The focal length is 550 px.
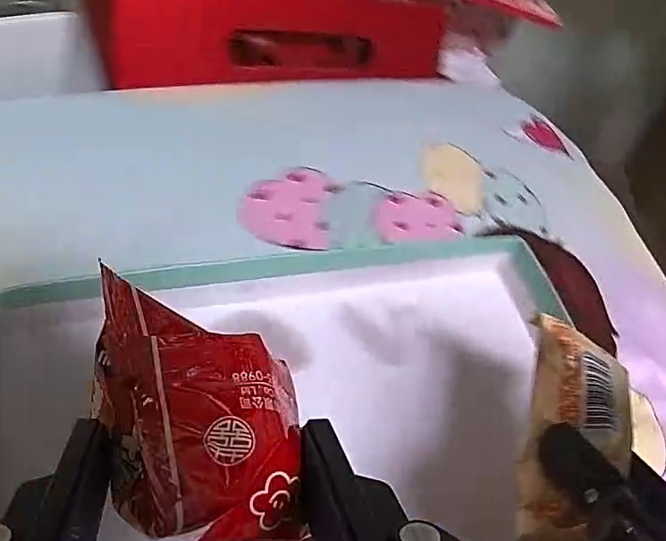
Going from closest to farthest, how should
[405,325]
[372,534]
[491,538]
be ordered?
[372,534] → [491,538] → [405,325]

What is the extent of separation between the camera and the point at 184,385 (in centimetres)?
10.4

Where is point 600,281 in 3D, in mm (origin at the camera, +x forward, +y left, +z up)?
(378, -202, -6)

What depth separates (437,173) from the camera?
1.261ft

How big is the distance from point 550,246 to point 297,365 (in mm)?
217

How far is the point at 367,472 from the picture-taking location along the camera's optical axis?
238 millimetres

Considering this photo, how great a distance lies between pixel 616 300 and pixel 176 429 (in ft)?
1.208

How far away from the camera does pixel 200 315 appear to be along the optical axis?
0.252m

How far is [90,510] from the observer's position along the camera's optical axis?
3.38 inches

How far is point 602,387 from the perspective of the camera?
0.679 ft

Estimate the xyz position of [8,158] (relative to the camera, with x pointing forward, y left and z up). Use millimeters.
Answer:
(273, 184, 68)

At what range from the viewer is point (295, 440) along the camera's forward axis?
0.109 m

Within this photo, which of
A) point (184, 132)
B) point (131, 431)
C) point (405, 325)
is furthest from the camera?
point (184, 132)

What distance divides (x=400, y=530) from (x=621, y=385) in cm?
17.7

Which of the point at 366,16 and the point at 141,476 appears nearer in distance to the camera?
the point at 141,476

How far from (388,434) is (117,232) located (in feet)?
0.563

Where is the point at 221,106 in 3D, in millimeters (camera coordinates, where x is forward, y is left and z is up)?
(361, 73, 113)

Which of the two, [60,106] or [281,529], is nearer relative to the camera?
[281,529]

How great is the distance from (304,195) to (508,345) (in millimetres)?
152

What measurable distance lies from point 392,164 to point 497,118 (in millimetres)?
152

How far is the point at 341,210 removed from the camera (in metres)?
0.335

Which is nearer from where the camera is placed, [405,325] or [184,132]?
[405,325]

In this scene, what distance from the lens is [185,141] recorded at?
32.9cm
